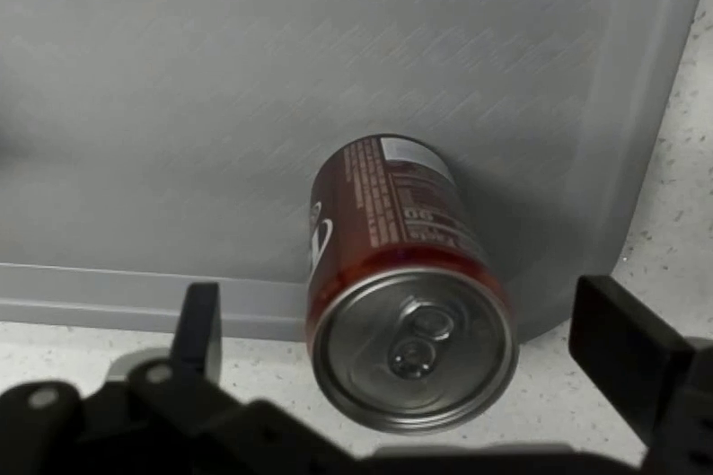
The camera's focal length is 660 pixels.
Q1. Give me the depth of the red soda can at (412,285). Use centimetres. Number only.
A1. 16.6

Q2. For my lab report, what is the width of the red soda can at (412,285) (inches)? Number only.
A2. 1.9

